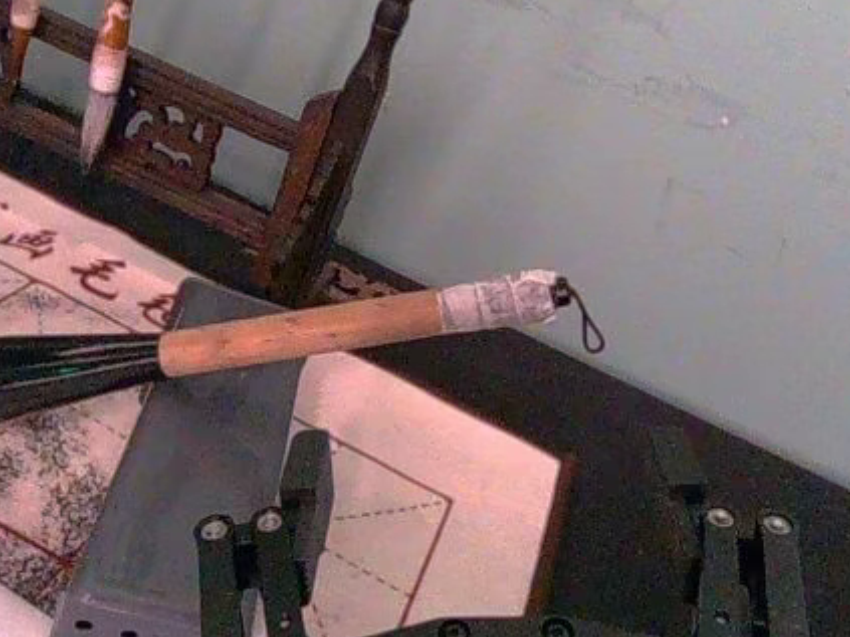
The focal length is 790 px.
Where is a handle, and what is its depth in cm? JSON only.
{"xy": [523, 298], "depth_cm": 21.6}
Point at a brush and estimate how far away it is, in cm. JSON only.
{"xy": [111, 37], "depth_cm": 30.4}
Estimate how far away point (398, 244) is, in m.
0.459
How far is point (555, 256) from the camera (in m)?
0.434
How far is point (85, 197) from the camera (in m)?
0.402
